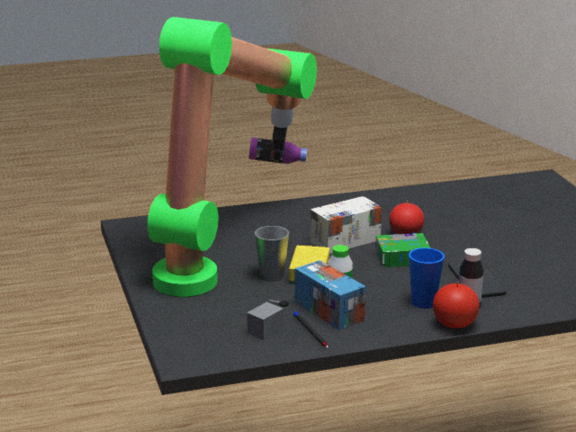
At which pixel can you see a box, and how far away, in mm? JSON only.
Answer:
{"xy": [346, 223], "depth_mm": 2457}

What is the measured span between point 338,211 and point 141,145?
118.49 inches

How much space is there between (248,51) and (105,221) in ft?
1.779

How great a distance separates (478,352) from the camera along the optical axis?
371.5cm

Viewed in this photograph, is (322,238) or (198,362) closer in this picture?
(198,362)

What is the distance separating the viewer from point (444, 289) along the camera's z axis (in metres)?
2.165

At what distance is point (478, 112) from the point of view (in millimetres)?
5694

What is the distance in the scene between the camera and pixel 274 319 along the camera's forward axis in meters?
2.144

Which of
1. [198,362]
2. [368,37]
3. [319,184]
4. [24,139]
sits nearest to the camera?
[198,362]

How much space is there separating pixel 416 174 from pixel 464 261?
9.413 ft

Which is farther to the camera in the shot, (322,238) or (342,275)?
(322,238)

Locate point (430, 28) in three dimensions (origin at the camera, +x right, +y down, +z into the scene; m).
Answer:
(0.700, -0.920, 5.854)

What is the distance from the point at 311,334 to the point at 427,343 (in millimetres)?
207

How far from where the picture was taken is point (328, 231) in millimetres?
2440

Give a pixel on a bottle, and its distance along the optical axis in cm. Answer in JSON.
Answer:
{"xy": [472, 272], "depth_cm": 220.8}

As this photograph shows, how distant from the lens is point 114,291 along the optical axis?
4.078 metres

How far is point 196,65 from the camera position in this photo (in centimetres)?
218.3

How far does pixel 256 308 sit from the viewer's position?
215.8 centimetres

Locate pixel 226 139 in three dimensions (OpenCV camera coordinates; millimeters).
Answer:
(-281, -346, 5436)
